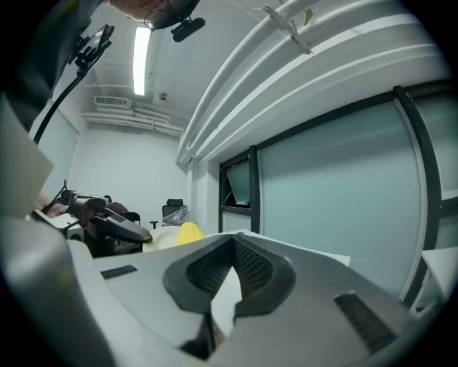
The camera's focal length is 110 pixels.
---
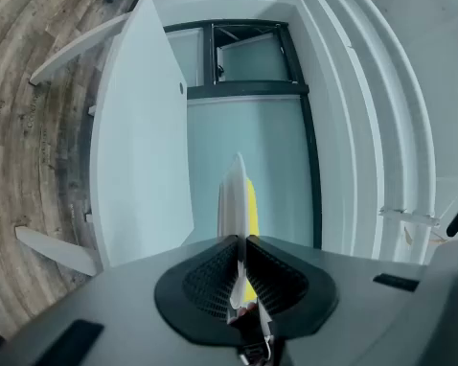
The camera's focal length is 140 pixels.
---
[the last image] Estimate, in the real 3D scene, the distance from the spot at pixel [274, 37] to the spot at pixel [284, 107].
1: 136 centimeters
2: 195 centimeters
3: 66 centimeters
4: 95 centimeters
4

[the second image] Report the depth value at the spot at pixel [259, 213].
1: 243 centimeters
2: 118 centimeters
2

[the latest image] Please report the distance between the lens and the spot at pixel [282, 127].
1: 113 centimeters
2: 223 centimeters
1

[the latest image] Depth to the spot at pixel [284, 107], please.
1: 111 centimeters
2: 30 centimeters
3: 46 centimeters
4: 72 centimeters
1

